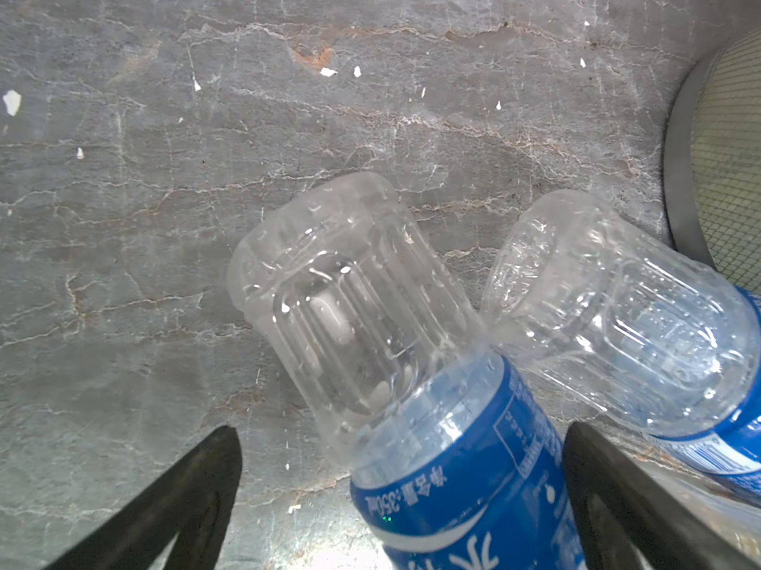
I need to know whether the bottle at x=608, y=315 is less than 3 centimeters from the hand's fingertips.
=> No
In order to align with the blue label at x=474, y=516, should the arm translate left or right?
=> Right.
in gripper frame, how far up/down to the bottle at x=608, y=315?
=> 2.6 centimeters up.
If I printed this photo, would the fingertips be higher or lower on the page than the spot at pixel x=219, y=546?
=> Higher.
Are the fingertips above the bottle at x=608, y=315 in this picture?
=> No.
